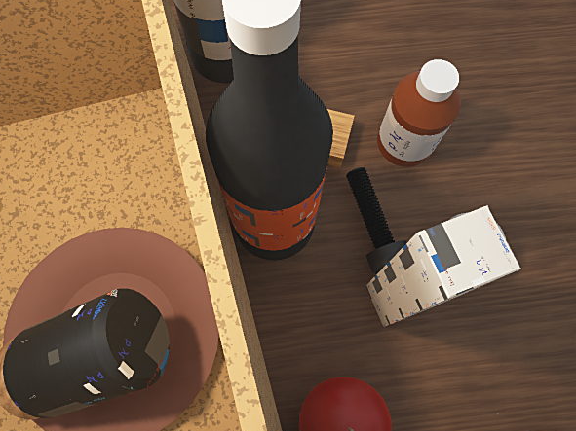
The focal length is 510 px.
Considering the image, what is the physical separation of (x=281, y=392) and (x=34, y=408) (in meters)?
0.191

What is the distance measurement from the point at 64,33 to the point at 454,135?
1.201 ft

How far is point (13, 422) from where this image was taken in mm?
423

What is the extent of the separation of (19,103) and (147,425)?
318 millimetres

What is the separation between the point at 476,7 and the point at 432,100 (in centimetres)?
22.1

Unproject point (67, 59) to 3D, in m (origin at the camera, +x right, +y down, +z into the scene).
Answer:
(-0.191, -0.135, 0.441)

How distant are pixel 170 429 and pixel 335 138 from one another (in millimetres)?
295

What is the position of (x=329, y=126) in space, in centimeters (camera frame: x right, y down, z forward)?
(2.4, -5.2, 29.8)

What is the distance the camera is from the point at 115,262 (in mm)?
456

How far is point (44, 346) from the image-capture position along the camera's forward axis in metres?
0.350

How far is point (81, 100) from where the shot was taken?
501mm

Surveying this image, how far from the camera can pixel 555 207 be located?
0.487 metres

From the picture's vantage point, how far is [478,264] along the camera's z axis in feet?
0.917

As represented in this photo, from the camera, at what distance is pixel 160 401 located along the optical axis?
41.8cm

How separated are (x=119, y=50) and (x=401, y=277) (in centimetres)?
31.1

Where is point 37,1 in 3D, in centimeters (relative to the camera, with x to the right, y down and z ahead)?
(-18.5, -15.8, 37.4)

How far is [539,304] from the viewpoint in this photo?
46.0 centimetres

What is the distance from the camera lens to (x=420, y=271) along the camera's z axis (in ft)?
0.997
